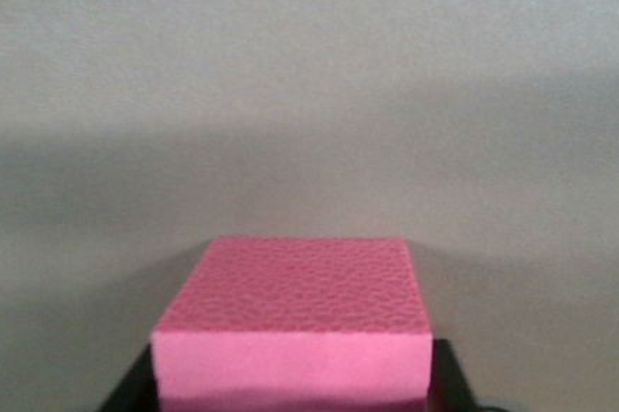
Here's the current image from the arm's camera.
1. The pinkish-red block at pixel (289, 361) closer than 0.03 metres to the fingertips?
no
